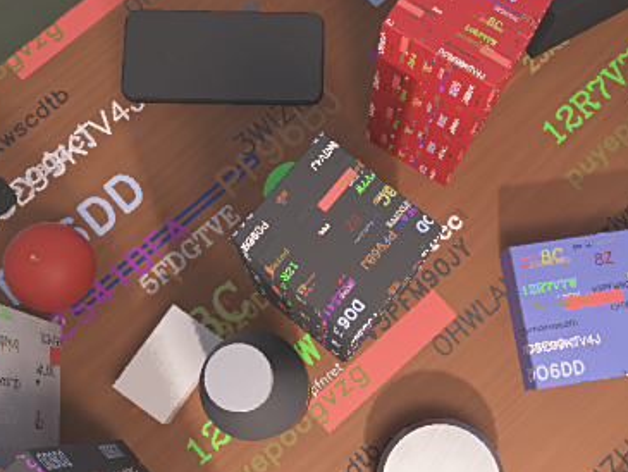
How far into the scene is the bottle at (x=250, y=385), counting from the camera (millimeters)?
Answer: 406 mm
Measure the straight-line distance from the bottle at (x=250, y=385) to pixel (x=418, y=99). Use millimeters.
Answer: 217 mm
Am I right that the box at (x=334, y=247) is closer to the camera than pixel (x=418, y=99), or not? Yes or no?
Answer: Yes
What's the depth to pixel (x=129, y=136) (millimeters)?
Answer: 671 mm
